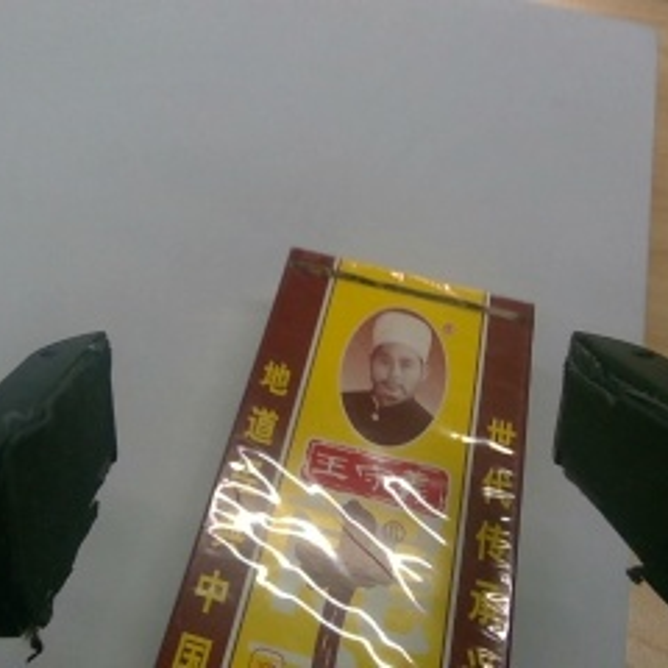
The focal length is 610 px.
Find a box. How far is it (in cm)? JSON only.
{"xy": [352, 569], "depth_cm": 11.0}
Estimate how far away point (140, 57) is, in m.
0.217
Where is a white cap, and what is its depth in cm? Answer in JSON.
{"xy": [399, 327], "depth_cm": 13.6}
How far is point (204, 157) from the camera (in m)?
0.191
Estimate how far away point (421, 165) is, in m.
0.193
